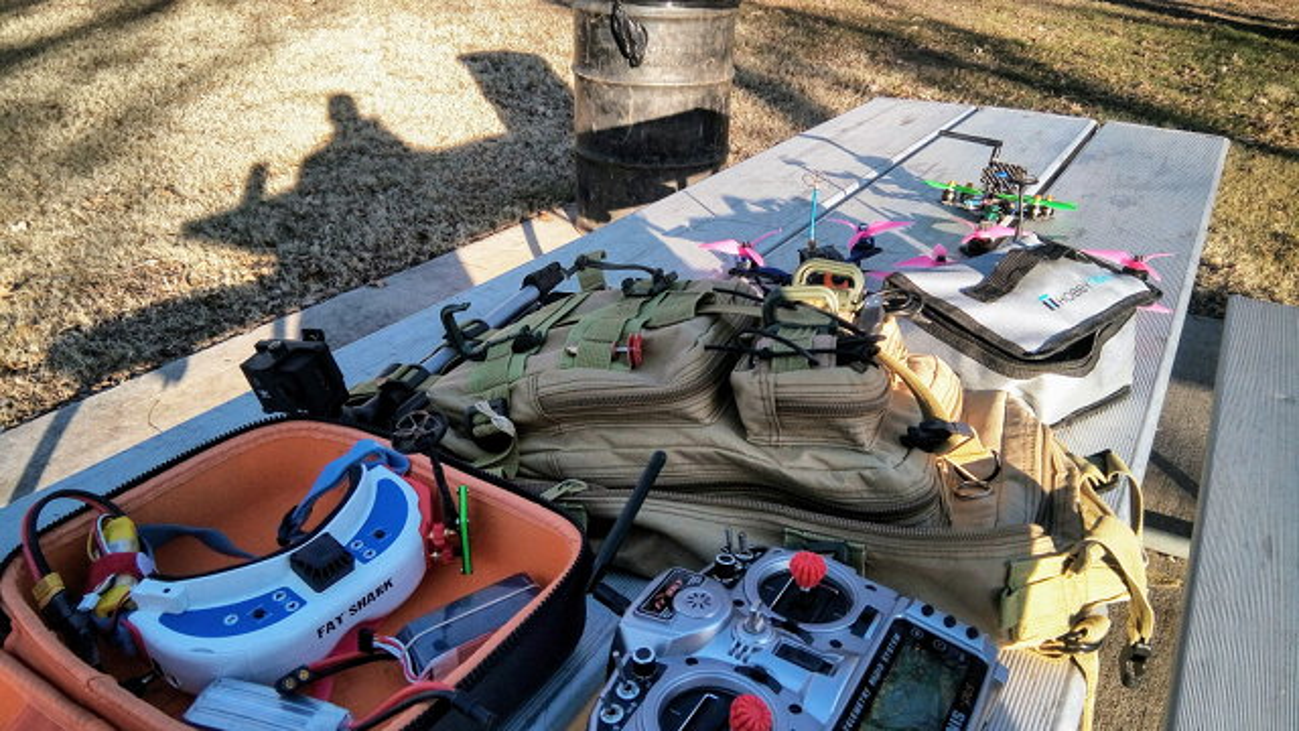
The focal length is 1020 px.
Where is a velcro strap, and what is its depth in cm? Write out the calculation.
Location: (1013, 271)
Endpoints: (969, 297), (1062, 244)
Size in pixels = √((1062 − 969)² + (297 − 244)²) = 107 px
Physical size ≈ 10.0 cm
Distance = focal length × physical size / size in pixels = 1020 × 10.0 / 107 = 95.3 cm
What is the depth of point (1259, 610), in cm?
75.4
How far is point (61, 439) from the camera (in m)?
1.333
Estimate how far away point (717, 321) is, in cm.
76.1
